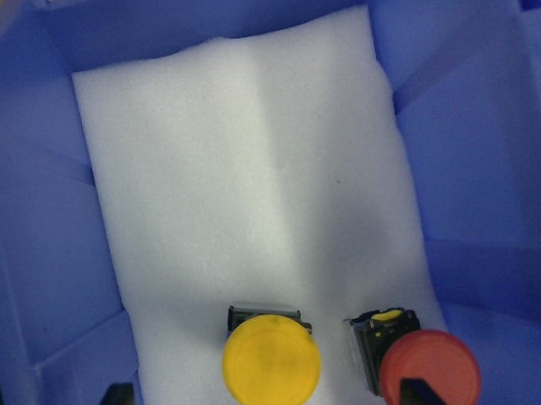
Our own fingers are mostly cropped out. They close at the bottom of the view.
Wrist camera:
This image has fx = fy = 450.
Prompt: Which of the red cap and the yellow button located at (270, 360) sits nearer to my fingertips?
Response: It's the yellow button that's closer.

